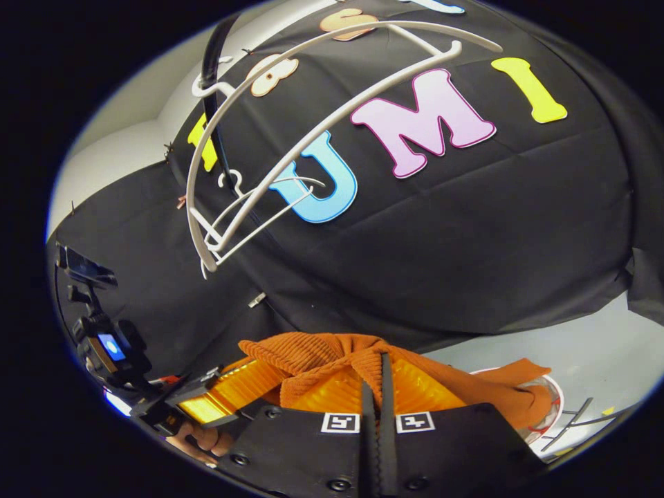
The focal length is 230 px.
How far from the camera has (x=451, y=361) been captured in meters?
0.885

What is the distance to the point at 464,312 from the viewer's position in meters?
0.731

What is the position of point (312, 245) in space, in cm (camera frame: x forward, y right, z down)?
(86.6, -7.8, -1.4)

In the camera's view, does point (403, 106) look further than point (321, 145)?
No

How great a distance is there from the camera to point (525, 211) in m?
0.462

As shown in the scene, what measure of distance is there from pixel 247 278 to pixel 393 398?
106.6 centimetres

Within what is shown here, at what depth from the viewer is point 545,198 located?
40.8 centimetres

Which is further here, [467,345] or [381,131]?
[467,345]

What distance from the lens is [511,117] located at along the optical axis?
34.8cm

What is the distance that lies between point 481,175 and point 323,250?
0.627m

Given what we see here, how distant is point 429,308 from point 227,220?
3.232ft

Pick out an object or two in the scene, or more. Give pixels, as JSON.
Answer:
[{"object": "rust-orange corduroy jacket", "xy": [319, 356]}]

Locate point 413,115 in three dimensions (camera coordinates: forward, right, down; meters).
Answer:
(0.482, 0.205, -0.428)

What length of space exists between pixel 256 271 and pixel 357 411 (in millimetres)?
1014

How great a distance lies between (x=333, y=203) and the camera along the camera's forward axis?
731mm

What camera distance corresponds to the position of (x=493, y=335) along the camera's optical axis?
802mm

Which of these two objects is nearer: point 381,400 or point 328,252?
point 381,400

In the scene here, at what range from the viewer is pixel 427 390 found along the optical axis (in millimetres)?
79
